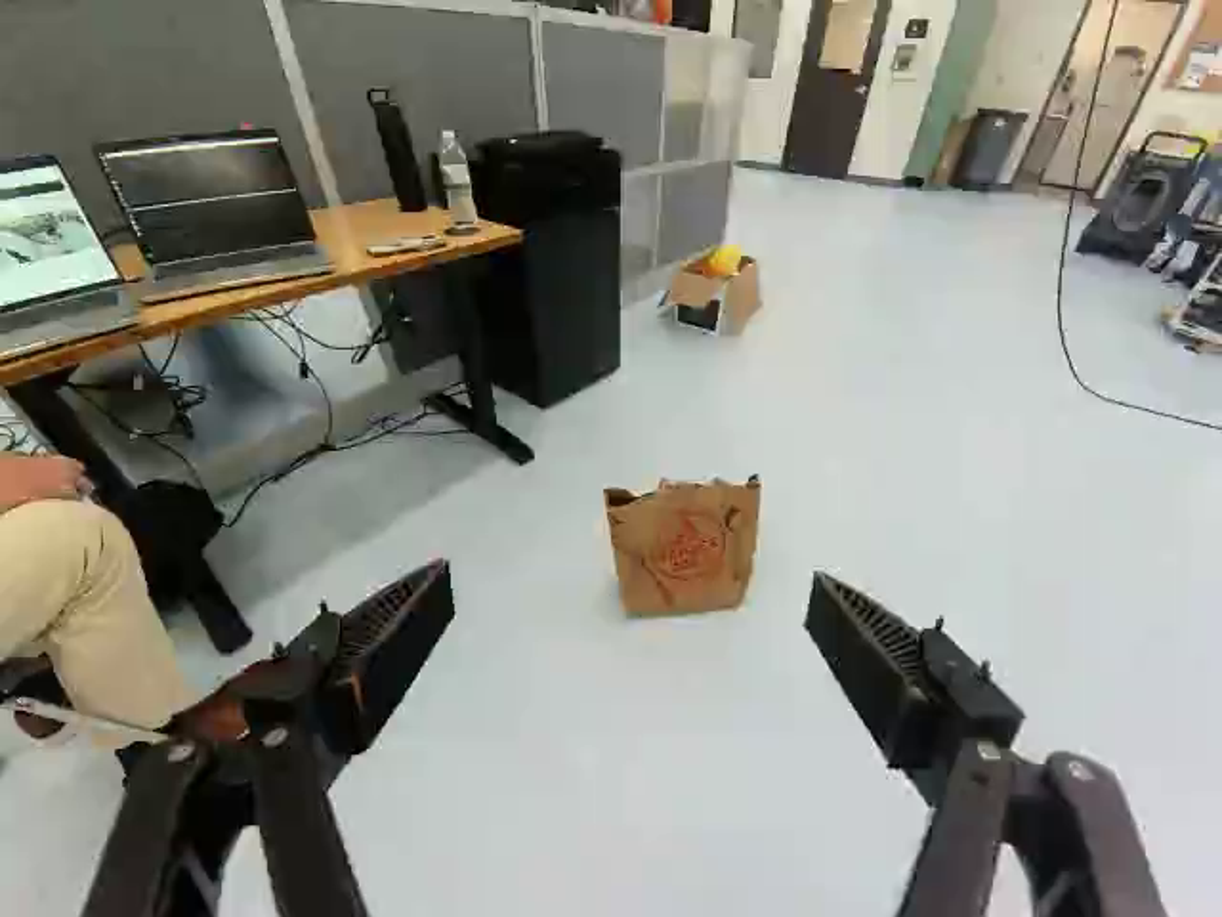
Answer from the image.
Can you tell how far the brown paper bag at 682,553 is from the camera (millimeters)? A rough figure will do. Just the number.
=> 1056
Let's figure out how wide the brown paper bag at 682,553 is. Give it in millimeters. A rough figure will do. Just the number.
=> 335
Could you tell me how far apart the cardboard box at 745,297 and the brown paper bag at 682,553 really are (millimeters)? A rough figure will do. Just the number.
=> 1820
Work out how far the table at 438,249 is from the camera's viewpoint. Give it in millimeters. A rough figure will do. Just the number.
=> 994
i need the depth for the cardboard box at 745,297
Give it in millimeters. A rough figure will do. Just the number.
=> 2399
